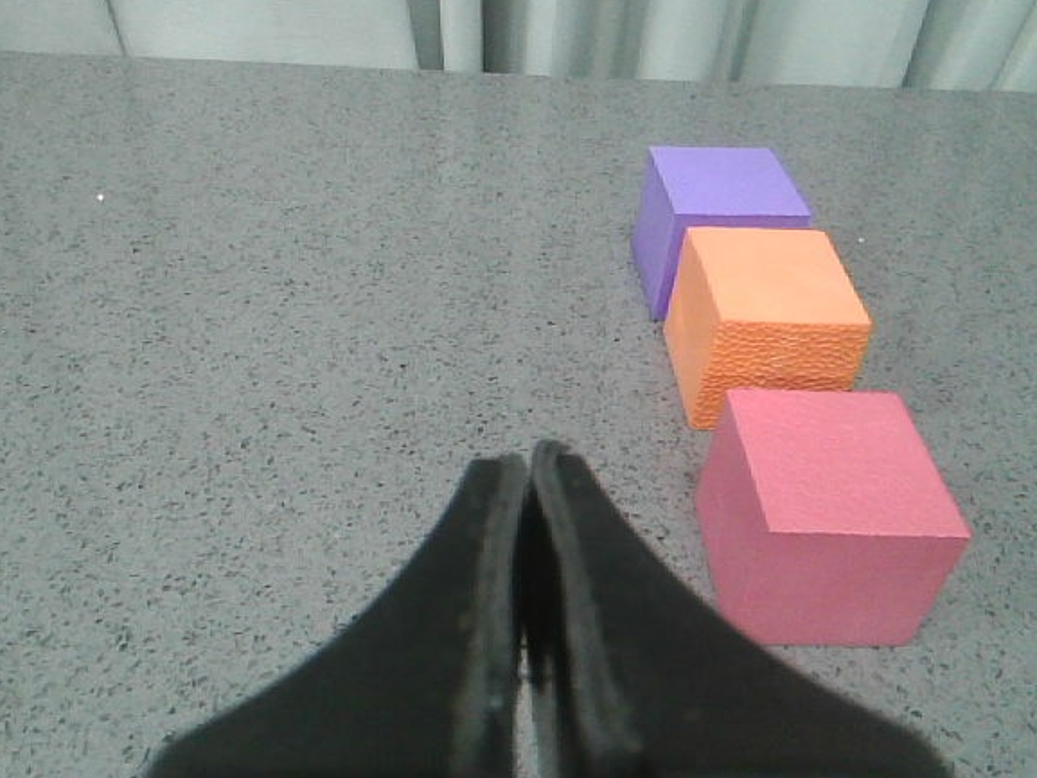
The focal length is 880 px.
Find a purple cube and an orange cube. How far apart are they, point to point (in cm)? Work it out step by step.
Purple cube: pixel (728, 187), depth: about 40.1 cm
Orange cube: pixel (764, 313), depth: about 32.8 cm
Difference across the image: about 5.7 cm
Depth difference = 40.1 - 32.8 = 7.3 cm
Total distance = sqrt(difference across the image^2 + depth difference^2) = sqrt(5.7^2 + 7.3^2) = 9.3 cm
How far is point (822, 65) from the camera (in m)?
0.64
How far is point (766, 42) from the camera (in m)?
0.65
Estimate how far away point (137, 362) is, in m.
0.37
